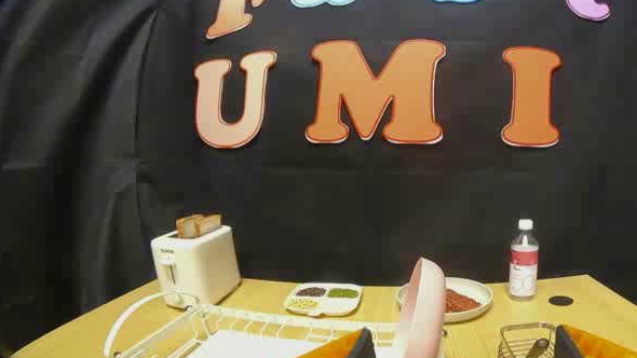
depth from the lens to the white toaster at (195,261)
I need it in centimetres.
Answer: Approximately 66.9 cm.
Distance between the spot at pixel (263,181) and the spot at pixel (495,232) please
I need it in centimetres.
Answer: Approximately 63.6 cm.
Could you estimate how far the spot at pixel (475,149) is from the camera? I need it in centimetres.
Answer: Approximately 80.4 cm.
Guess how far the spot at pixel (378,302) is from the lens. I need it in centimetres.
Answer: Approximately 70.7 cm.
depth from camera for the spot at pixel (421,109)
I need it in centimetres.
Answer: Approximately 84.6 cm.
